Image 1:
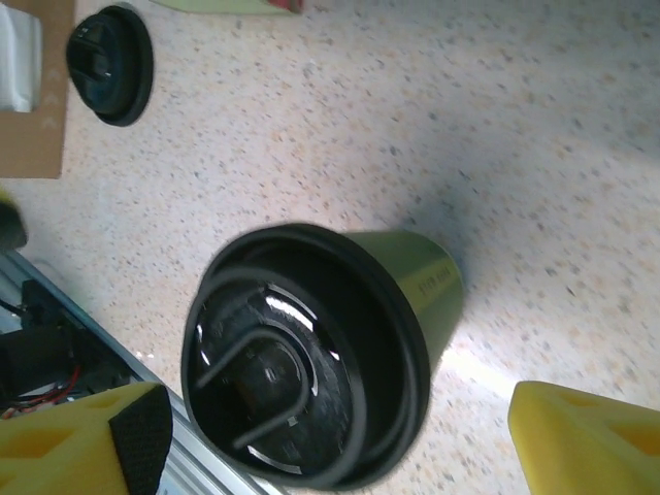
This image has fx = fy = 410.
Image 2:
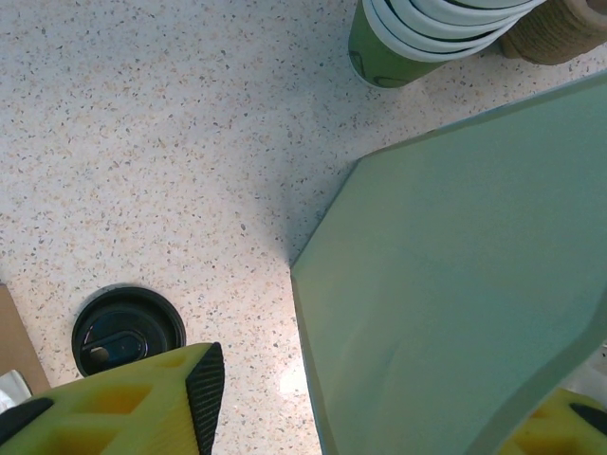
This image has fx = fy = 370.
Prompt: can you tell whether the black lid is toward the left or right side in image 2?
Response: Left.

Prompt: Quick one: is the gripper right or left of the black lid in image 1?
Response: Right.

